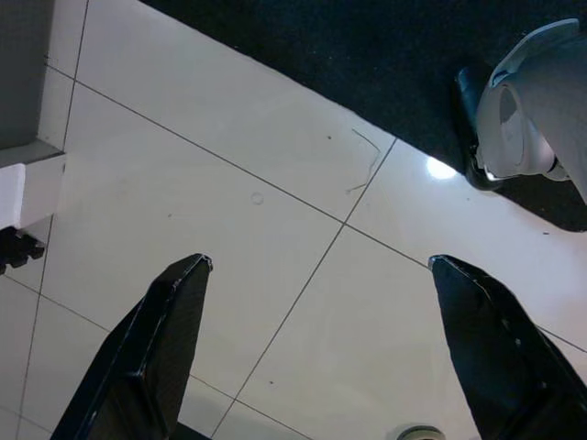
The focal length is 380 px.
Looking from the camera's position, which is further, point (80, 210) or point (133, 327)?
point (80, 210)

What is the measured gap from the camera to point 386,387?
31.95 inches

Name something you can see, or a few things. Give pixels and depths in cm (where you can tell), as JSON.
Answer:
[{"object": "thin thread", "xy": [374, 161]}, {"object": "mat", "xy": [367, 55], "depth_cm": 56.5}]

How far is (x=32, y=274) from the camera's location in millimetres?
886

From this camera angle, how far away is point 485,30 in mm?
518

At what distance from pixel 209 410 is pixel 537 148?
2.918 ft

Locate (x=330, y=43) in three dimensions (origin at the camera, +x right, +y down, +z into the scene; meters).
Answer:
(0.053, -0.267, 0.570)

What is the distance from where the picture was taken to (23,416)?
1034mm

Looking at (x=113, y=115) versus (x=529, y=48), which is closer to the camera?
(x=529, y=48)

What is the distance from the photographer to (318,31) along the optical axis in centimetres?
56.7

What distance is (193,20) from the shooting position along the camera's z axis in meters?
0.61

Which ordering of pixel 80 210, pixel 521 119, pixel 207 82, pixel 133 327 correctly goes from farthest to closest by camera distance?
pixel 80 210 → pixel 207 82 → pixel 521 119 → pixel 133 327

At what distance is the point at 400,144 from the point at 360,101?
0.10m

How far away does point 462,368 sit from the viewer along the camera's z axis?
0.301 feet

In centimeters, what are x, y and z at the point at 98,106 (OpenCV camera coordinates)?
(-37.1, -21.0, 70.0)

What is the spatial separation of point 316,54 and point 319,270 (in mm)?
391

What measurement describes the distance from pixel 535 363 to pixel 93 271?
36.52 inches

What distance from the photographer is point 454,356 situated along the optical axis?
0.10 meters
